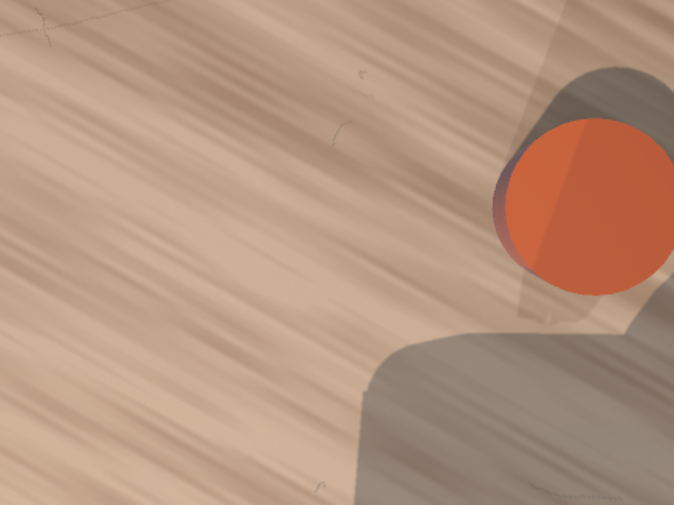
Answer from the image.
[request] Between the surface at column 19, row 364 and the cylinder at pixel column 589, row 206, which is nearer the lens?
[reply] cylinder at pixel column 589, row 206
[request] What's the straight distance from the surface at column 171, row 98 over to the cylinder at pixel column 589, row 206, in mm? Leave out the unit.
[reply] 71
[request] Estimate depth: the surface at column 481, row 445. Report lengths in mm. Leave out the unit.
[reply] 144
